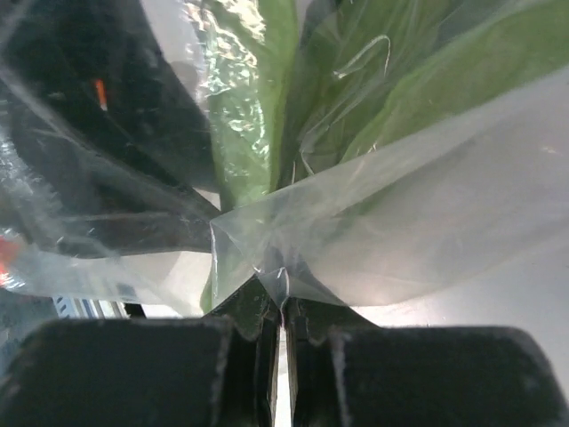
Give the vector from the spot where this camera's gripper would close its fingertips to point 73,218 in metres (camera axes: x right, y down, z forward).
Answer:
(-0.092, -0.015, 0.001)

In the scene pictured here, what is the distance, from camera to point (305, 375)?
52 millimetres

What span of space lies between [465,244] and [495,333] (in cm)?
13.6

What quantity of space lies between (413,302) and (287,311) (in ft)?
0.35

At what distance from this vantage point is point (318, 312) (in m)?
0.08

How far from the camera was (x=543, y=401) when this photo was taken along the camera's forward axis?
3.0 cm

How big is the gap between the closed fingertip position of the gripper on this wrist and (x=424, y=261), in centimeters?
7.4

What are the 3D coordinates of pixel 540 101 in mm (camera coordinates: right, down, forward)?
(96, -42, 131)

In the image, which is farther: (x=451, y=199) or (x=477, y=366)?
(x=451, y=199)

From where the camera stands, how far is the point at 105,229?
155mm

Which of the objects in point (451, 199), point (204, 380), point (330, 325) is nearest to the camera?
point (204, 380)

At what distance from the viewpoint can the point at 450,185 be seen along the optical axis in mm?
161

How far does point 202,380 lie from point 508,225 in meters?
0.15

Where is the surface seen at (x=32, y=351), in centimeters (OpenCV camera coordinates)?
(-2.5, 1.3, 3.3)

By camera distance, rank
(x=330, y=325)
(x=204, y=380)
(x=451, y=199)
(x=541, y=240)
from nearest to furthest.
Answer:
1. (x=204, y=380)
2. (x=330, y=325)
3. (x=541, y=240)
4. (x=451, y=199)

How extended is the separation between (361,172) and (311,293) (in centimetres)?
9.5

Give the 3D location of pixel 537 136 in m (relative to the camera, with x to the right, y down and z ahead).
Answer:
(0.098, -0.030, 0.134)

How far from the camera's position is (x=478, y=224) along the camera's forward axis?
15.3 cm

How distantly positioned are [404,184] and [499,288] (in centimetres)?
6.2

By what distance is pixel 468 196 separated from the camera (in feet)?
0.51

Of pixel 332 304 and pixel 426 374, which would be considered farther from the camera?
pixel 332 304

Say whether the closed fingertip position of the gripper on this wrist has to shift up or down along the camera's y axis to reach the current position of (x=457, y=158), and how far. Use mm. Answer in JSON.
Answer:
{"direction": "up", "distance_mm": 42}

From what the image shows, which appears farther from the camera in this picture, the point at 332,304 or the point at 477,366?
the point at 332,304

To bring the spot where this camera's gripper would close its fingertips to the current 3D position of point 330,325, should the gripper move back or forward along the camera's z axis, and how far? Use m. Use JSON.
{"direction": "back", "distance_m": 0.077}

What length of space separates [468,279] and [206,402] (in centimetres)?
14.9

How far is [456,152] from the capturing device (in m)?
0.16

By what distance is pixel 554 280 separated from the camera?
13.1cm
